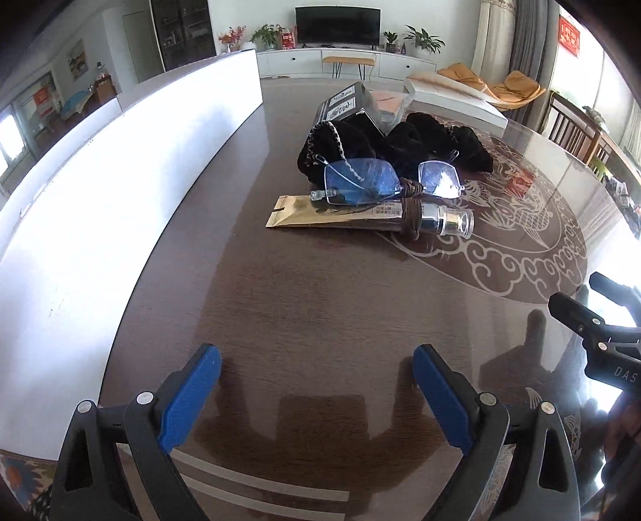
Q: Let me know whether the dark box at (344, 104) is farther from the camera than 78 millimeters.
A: Yes.
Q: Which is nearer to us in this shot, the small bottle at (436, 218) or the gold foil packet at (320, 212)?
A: small bottle
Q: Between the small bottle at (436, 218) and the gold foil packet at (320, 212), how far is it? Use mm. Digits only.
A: 77
